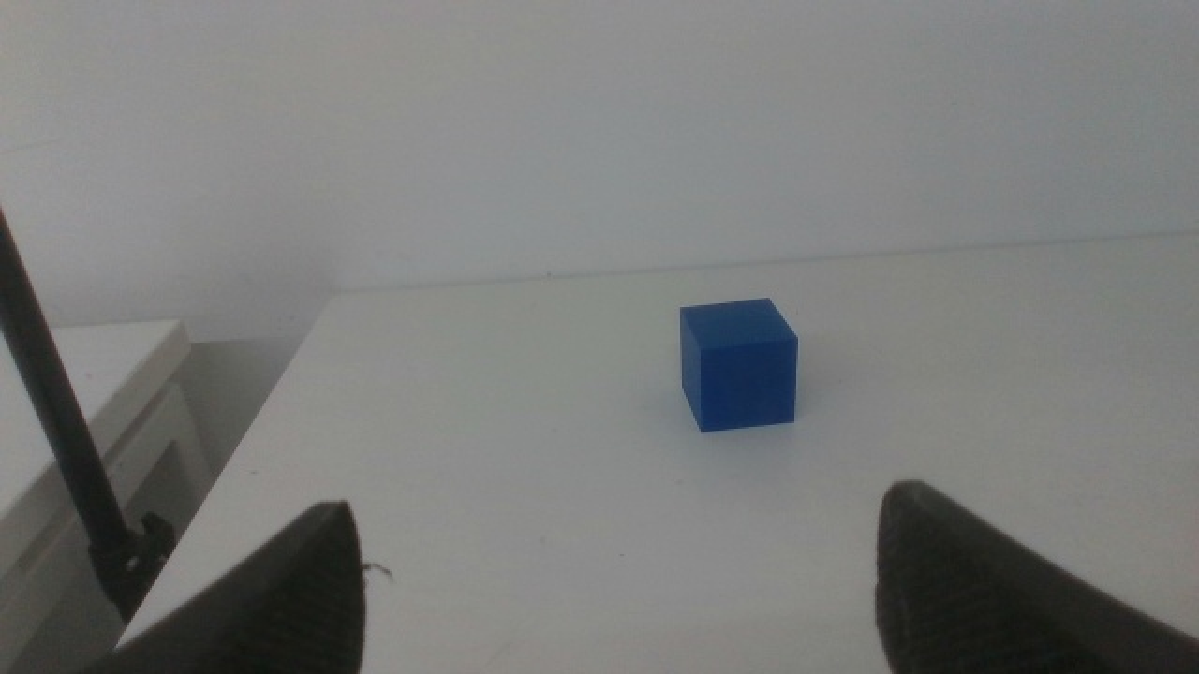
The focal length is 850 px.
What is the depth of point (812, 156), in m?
0.61
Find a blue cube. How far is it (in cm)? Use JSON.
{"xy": [739, 366], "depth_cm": 42.5}
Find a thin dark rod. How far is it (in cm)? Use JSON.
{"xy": [55, 431], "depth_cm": 43.8}
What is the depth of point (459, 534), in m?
0.39
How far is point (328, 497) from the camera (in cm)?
42.5
